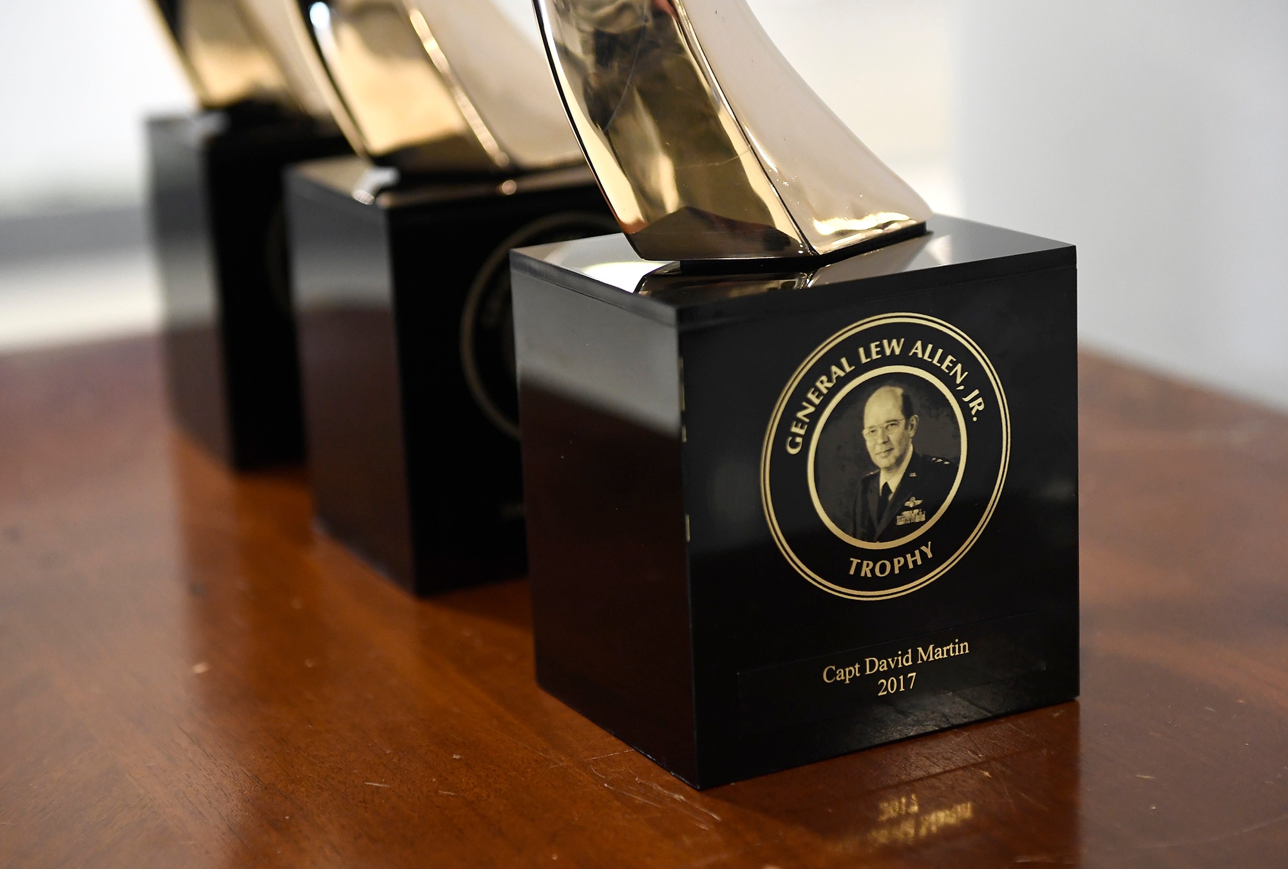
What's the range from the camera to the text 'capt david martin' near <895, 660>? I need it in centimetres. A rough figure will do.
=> 66
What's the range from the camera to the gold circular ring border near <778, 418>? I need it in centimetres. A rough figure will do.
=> 63
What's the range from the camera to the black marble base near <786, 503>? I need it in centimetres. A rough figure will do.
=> 63
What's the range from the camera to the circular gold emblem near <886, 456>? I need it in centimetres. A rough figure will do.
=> 64
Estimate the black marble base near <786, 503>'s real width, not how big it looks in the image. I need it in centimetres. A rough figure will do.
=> 13
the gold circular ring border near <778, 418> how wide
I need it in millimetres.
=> 78
